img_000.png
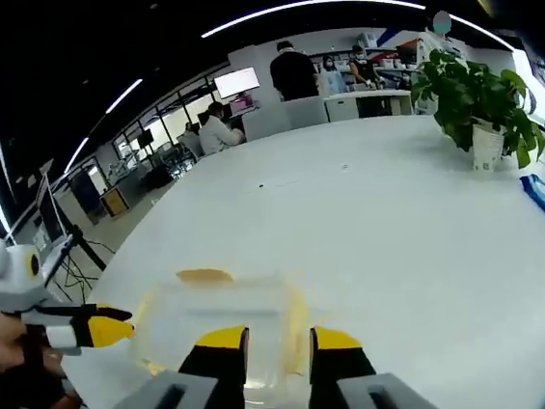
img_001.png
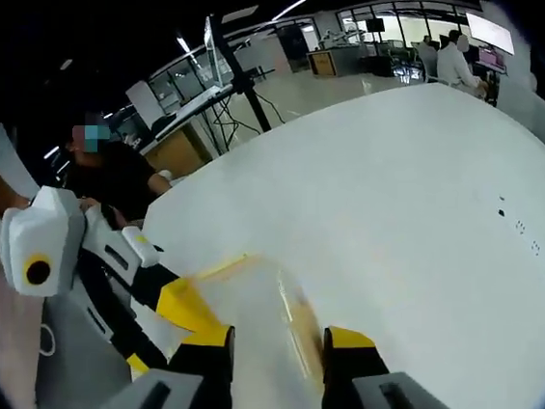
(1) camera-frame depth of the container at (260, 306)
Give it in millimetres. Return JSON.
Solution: {"estimate_mm": 195}
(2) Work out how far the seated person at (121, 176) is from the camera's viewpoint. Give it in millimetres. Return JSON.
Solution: {"estimate_mm": 695}
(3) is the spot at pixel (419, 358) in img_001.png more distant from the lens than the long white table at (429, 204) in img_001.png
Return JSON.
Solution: {"estimate": false}
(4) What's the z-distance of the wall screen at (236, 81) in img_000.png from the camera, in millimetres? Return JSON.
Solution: {"estimate_mm": 2435}
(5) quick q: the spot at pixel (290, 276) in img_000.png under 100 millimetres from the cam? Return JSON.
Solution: {"estimate": false}
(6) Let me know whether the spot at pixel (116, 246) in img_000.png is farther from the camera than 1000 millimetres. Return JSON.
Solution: {"estimate": true}
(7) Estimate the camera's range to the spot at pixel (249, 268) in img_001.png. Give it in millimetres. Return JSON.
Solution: {"estimate_mm": 235}
